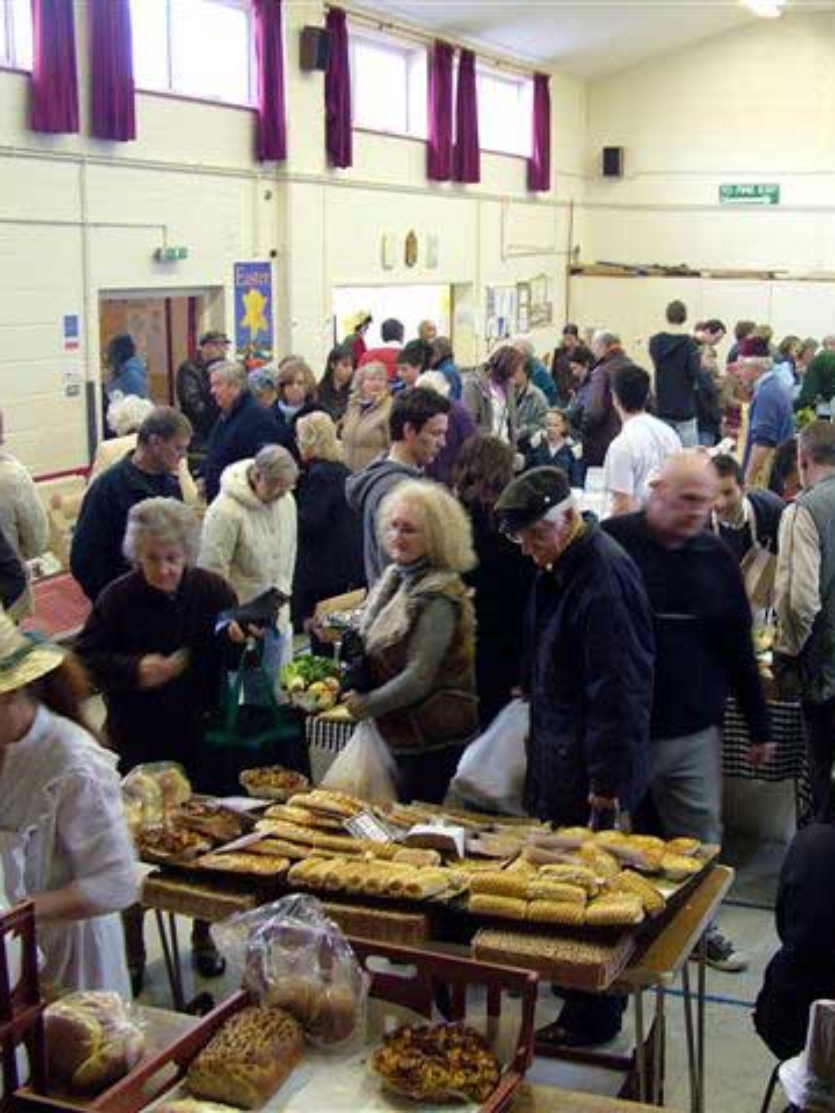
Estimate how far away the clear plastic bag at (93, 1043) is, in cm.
228.3
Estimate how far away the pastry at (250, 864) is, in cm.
322.1
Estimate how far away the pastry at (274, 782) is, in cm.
419.9
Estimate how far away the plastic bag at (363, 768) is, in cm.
405.9
